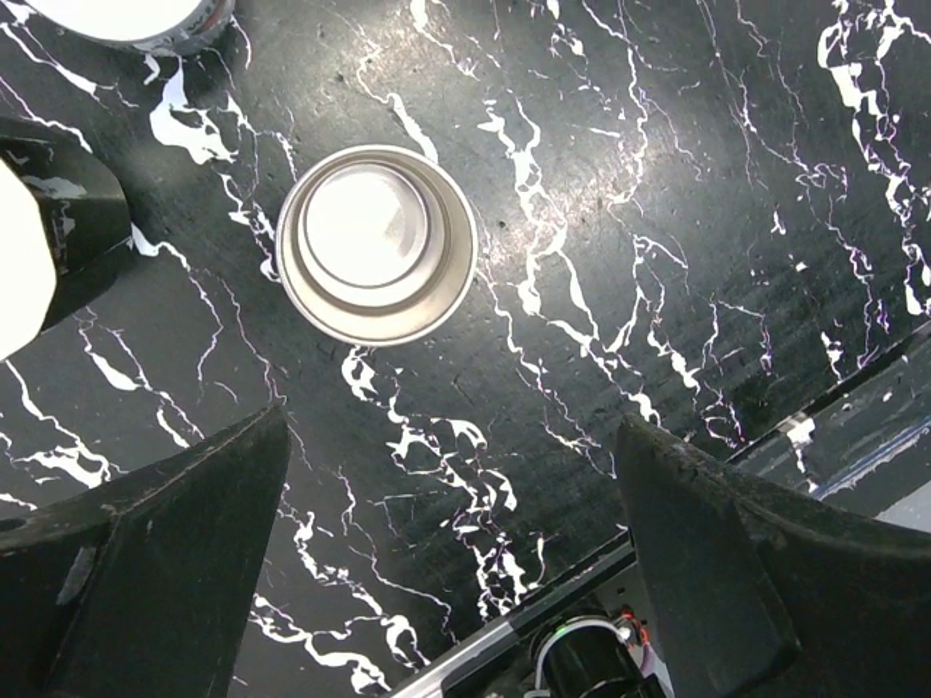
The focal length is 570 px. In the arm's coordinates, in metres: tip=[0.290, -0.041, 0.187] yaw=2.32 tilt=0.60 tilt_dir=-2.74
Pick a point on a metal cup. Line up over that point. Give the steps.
Metal cup: at (376, 243)
Where the gripper would land: (399, 329)
Error right in the image: about -0.002 m
Error up in the image: about 0.027 m
Image right, in the arm's axes = (cos(yaw), sin(yaw)) = (cos(2.32), sin(2.32)) = (-0.681, 0.732)
Image up, in the arm's axes = (-sin(yaw), cos(yaw)) = (-0.732, -0.681)
Move = error right * image right + error up * image up = -0.002 * (-0.681, 0.732) + 0.027 * (-0.732, -0.681) = (-0.018, -0.020) m
Target = tip + move = (0.290, -0.041) + (-0.018, -0.020) = (0.272, -0.061) m
Length of the move = sqrt((-0.018)^2 + (-0.020)^2) = 0.027 m
Already lined up (within 0.02 m)? 0.027 >= 0.02, so no
